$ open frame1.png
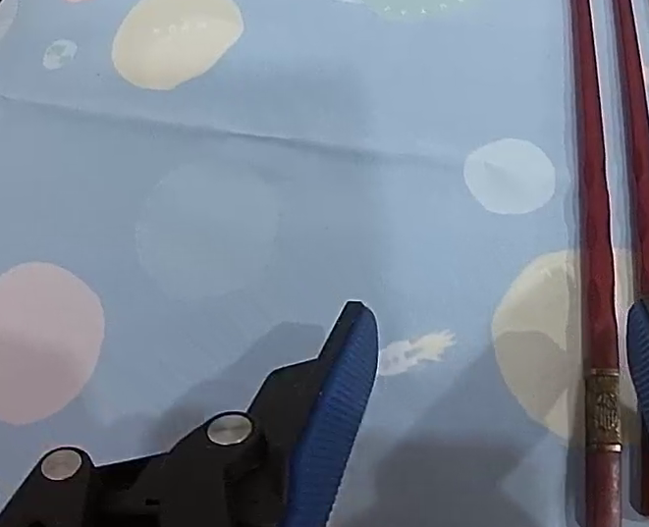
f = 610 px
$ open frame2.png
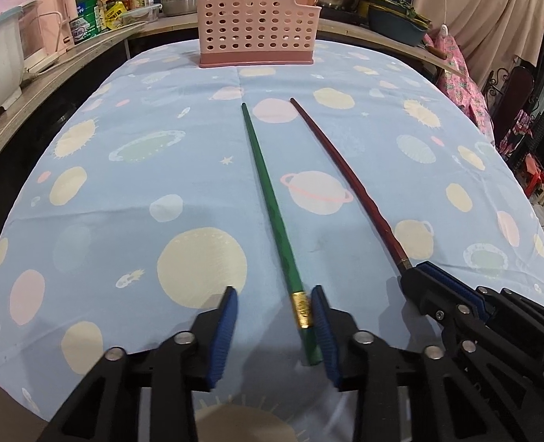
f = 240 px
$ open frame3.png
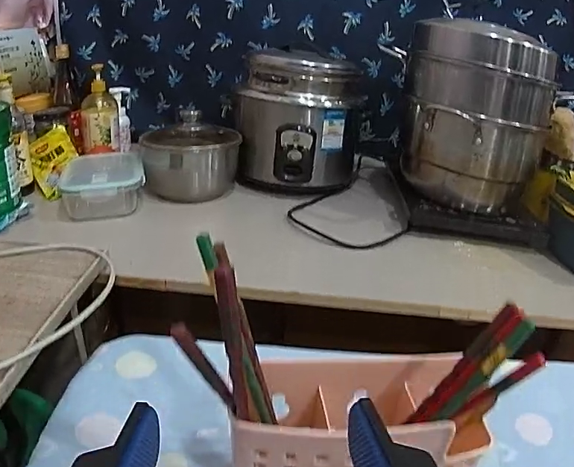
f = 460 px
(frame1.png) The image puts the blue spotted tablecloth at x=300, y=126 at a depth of 17.0 cm.
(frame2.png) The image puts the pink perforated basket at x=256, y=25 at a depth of 26.7 cm.
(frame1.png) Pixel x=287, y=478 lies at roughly 8.0 cm from the camera.
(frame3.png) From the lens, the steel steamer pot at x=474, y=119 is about 67.8 cm away.
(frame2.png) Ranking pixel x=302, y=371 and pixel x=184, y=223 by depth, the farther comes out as pixel x=184, y=223.
